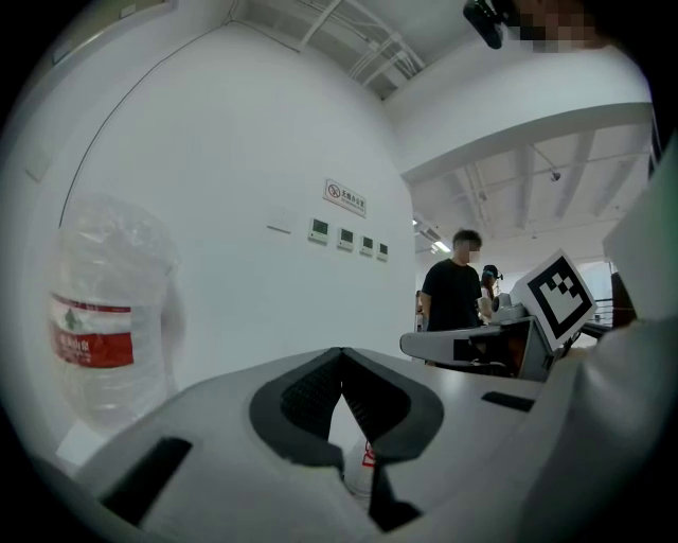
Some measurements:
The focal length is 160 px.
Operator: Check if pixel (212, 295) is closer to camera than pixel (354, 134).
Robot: yes
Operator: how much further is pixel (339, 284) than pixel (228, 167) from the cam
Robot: 0.240 m
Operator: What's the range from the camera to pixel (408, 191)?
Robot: 1.154 m
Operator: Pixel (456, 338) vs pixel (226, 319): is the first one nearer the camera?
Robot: yes
